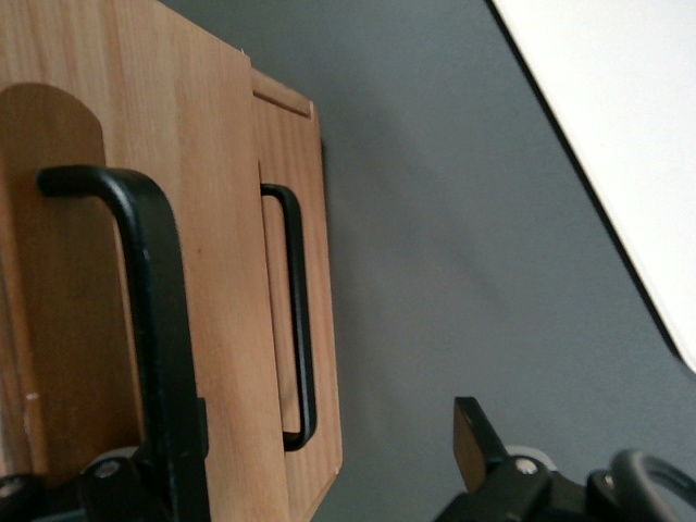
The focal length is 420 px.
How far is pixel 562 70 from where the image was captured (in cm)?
30.2

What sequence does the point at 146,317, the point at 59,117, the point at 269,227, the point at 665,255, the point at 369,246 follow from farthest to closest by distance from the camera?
the point at 369,246, the point at 665,255, the point at 269,227, the point at 59,117, the point at 146,317

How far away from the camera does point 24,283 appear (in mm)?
108

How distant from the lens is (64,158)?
0.12 m

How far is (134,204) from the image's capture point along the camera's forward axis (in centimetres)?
9.7

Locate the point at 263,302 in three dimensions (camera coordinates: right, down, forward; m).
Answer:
(-0.046, 0.021, 0.218)

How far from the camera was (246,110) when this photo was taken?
0.695 ft

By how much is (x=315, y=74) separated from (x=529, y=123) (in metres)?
0.18

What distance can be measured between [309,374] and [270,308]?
0.173ft

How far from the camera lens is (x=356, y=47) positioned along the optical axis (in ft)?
1.15

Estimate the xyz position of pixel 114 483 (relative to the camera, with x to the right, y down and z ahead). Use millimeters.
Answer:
(-52, 48, 90)

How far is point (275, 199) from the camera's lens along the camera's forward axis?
9.73 inches

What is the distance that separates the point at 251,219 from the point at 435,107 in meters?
0.20

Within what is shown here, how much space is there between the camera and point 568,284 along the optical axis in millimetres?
321

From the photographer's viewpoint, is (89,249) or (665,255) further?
(665,255)

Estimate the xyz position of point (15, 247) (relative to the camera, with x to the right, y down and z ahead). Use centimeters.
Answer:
(-8.6, -0.4, 10.6)

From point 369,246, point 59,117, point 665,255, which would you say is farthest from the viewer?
point 369,246

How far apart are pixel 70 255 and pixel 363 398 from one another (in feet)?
1.04

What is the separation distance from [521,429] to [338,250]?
0.715ft

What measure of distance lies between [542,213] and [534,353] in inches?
4.44

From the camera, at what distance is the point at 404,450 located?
0.39 meters

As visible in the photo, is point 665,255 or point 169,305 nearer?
point 169,305
